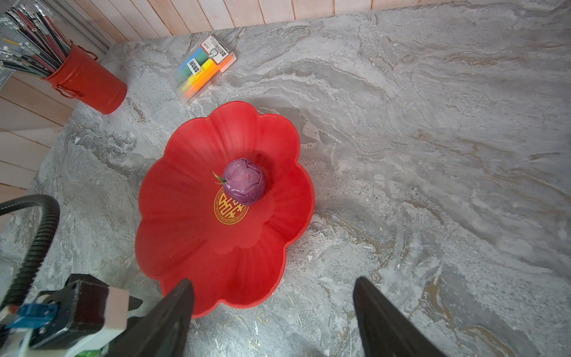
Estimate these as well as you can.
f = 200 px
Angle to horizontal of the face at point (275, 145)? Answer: 45°.
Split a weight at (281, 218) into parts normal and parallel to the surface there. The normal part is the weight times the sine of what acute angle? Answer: 55°.
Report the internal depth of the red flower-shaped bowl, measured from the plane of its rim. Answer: 5.0 cm.
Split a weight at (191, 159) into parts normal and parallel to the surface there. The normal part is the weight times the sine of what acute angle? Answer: 43°.
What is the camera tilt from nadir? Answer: 25°.
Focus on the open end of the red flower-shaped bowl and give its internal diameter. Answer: 23.3 cm.
